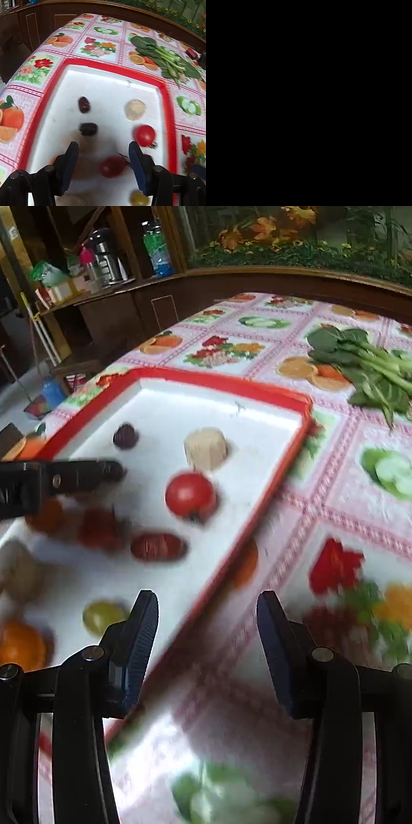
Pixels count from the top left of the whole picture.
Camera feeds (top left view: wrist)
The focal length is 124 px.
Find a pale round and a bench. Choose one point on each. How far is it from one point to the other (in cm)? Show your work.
Pale round: pixel (135, 109), depth ~ 18.3 cm
Bench: pixel (13, 58), depth ~ 63.6 cm
Gap in the image plane ~ 76.4 cm
Depth gap = 63.6 - 18.3 = 45.3 cm
Total distance = sqrt(gap in the image plane**2 + depth gap**2) = sqrt(76.4**2 + 45.3**2) = 88.8 cm
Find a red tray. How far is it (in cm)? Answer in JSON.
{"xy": [167, 102], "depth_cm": 20.4}
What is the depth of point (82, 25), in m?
0.346
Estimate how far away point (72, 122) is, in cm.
18.1
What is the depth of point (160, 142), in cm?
18.6
